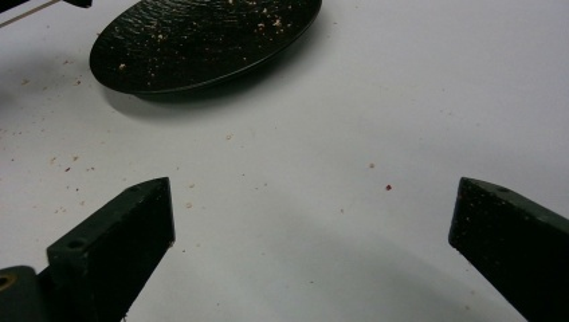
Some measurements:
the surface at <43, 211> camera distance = 18.0 cm.
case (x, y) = Not in frame.
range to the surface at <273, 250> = 13.7 cm.
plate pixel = <201, 40>
